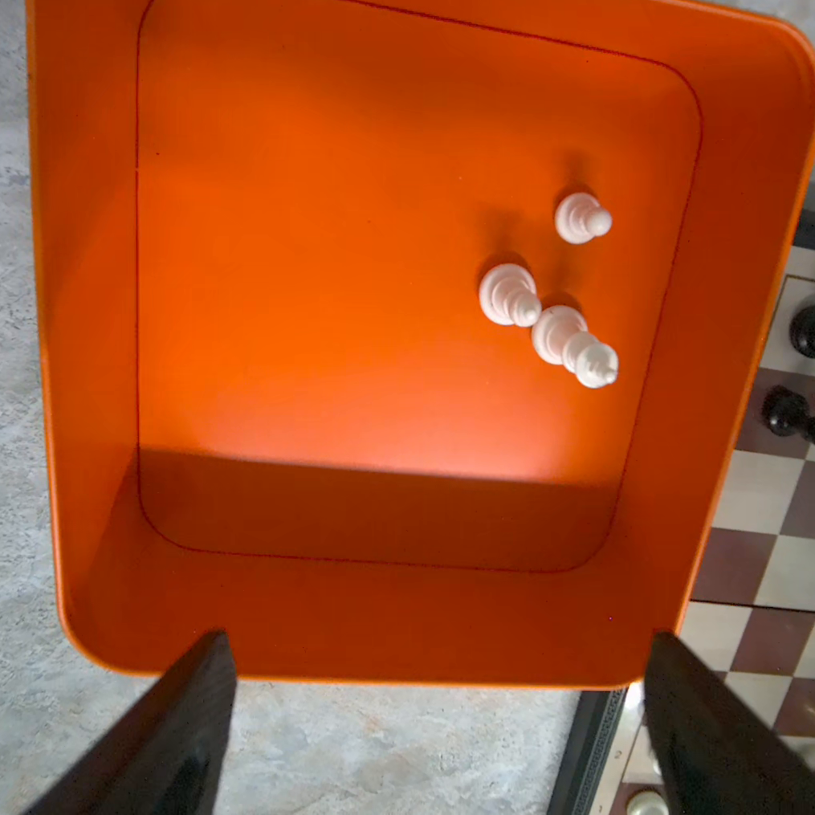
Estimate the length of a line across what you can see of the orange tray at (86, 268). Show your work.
Real size ≈ 18.3 cm
Opposite edges: (35, 258), (745, 405)
Size in pixels = √((745 − 35)² + (405 − 258)²) = 725 px
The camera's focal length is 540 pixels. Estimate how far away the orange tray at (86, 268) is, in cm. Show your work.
Distance from the camera = focal length × real size ÷ size in pixels = 540 × 18.3 ÷ 725 = 13.6 cm
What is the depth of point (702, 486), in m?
0.162
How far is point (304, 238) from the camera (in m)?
0.180
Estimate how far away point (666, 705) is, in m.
0.085
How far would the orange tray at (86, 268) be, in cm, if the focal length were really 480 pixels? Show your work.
Distance from the camera = focal length × real size ÷ size in pixels = 480 × 18.3 ÷ 725 = 12.1 cm
